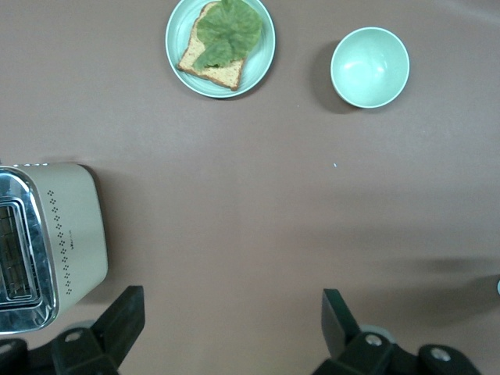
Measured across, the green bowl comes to 13.9 cm.
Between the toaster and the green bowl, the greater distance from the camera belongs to the green bowl.
